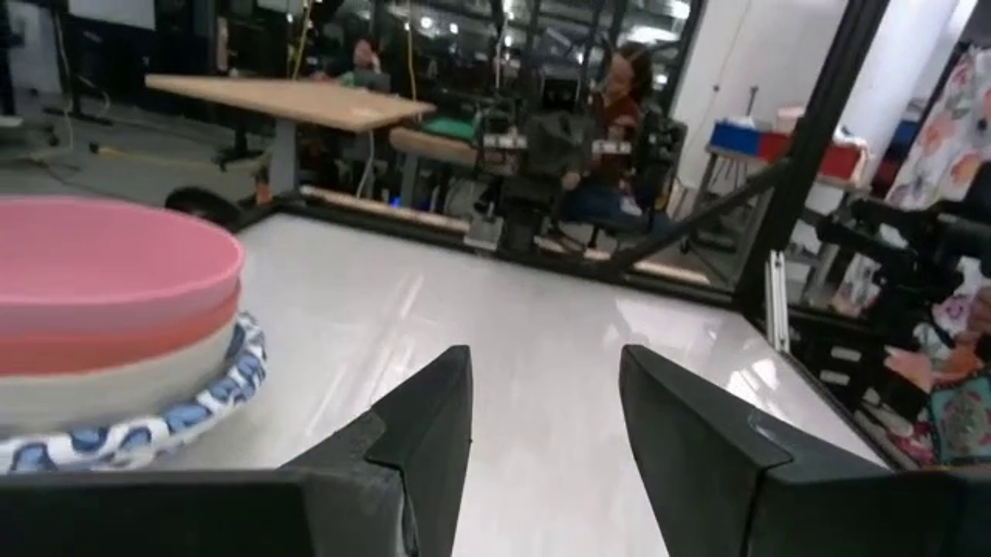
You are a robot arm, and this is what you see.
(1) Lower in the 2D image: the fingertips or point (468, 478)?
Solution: Point (468, 478) is lower in the 2D image.
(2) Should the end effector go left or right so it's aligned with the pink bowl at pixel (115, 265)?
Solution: My answer: left.
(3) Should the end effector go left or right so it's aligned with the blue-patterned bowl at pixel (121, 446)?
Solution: My answer: left.
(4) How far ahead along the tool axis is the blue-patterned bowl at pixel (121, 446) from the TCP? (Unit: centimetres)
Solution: Approx. 9.8 centimetres.
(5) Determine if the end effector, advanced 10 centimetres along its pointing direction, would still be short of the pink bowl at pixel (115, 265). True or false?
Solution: true
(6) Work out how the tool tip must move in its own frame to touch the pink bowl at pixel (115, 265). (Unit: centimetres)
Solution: It's 26.3 centimetres left, 4.3 centimetres down and 21.2 centimetres forward in the gripper's frame.
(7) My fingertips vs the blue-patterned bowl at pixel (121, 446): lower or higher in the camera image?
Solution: The fingertips are higher in the camera image.
